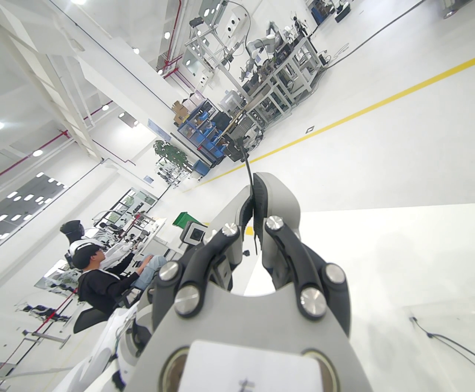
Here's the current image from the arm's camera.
### Can you see whether the spot at (x=414, y=197) or the spot at (x=365, y=65) is farther from the camera?
The spot at (x=365, y=65) sits farther back.

### Which has the larger depth value, the spot at (x=190, y=198) or the spot at (x=359, y=236)?
The spot at (x=190, y=198) is deeper.

### Which of the spot at (x=402, y=139) and the spot at (x=82, y=14) is at the front, depth-wise?
That's the spot at (x=402, y=139).

### what is distance of the spot at (x=103, y=140) to the camera
I'd estimate 20.6 feet.

### dist the spot at (x=82, y=14) to the spot at (x=103, y=140)?
approx 12.0 feet

